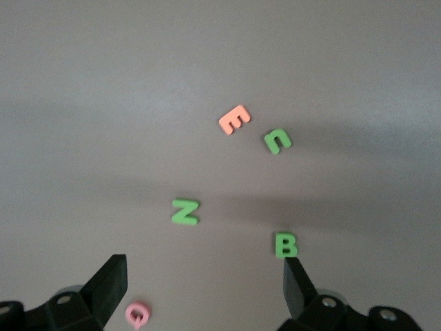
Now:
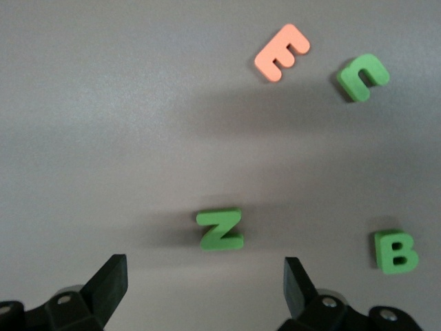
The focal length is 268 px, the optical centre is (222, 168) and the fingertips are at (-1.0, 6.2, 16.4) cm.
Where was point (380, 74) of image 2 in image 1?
[285, 141]
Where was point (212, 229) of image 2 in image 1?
[180, 210]
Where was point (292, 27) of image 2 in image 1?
[242, 107]
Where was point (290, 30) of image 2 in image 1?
[241, 108]
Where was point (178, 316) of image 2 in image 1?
[151, 261]
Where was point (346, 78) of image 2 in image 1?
[267, 139]
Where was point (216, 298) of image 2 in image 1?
[175, 254]
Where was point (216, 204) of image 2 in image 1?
[185, 196]
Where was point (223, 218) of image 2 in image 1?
[187, 205]
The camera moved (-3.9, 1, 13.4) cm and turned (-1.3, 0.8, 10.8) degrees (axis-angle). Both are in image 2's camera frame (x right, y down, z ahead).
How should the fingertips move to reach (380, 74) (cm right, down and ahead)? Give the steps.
In image 1: (285, 141)
Lens distortion: small
Without the rotation = (285, 141) rotated by (1.3, -0.8, -10.8) degrees = (275, 124)
Shift in x = 275 − 380 = -105 px
Pixels from centre = 275 − 222 = 53 px
Depth = (focal length × move right − pixels from centre × move ahead) / shift = (268 × (-3.9) − 53 × 13.4) / (-105) = (-1045.2 − 710.2) / (-105) = -1755.4 / (-105) = 16.7 cm
Right of the camera = (x − centre x) × depth / focal length = (380 − 222) × 16.7 / 268 = 9.8 cm
Down from the camera = (y − centre y) × depth / focal length = (74 − 168) × 16.7 / 268 = -5.9 cm
Offset = (right, down, depth) − fingertips = (9.8, -5.9, 16.7) − (-1.0, 6.2, 16.4) = (10.8, -12.1, 0.3) cm
If I closed now, would that point be between the fingertips? no
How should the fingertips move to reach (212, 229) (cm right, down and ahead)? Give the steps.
In image 1: (180, 210)
Lens distortion: small
Without the rotation = (180, 210) rotated by (1.3, -0.8, -10.8) degrees = (184, 211)
Shift in x = 184 − 212 = -28 px
Pixels from centre = 184 − 222 = -38 px
Depth = (focal length × move right − pixels from centre × move ahead) / shift = (268 × (-3.9) − (-38) × 13.4) / (-28) = (-1045.2 − (-509.2)) / (-28) = -536 / (-28) = 19.1 cm
Right of the camera = (x − centre x) × depth / focal length = (212 − 222) × 19.1 / 268 = -0.7 cm
Down from the camera = (y − centre y) × depth / focal length = (229 − 168) × 19.1 / 268 = 4.3 cm
Offset = (right, down, depth) − fingertips = (-0.7, 4.3, 19.1) − (-1.0, 6.2, 16.4) = (0.3, -1.9, 2.7) cm
If I closed now, would that point be between the fingertips? no
